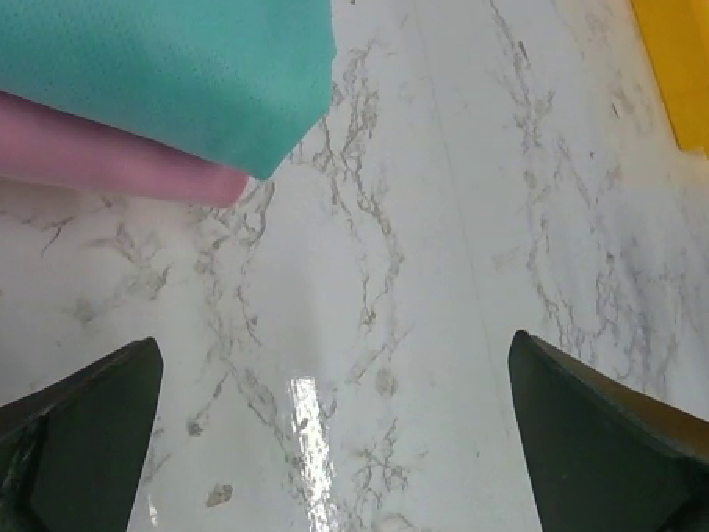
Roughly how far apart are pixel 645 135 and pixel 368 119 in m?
0.347

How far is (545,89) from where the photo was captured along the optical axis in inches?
17.70

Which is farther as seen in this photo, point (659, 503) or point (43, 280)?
point (43, 280)

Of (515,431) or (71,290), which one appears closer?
(71,290)

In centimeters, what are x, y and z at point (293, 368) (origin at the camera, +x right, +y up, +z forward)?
(-2.5, -4.1, 24.7)

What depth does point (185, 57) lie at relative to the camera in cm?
12.4

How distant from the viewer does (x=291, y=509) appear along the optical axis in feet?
0.753

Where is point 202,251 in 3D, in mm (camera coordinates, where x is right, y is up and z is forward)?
(-58, 6, 234)

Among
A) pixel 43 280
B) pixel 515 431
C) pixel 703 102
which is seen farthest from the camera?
pixel 703 102

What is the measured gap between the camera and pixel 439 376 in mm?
300

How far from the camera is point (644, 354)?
1.453ft

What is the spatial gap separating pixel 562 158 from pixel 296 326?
27.2 centimetres

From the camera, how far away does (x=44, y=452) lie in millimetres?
90

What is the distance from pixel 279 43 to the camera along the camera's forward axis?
139mm

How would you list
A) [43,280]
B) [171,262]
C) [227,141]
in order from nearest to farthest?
[227,141] → [43,280] → [171,262]

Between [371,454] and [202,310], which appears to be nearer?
[202,310]

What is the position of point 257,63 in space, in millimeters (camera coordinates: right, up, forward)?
(-21, 44, 135)

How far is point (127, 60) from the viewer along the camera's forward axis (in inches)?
4.65

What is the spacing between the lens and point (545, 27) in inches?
18.77

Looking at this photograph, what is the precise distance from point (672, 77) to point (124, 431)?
0.623 metres

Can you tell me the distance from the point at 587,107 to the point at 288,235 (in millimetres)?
329

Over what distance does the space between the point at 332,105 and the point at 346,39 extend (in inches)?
1.76

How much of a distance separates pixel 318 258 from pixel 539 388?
6.05 inches
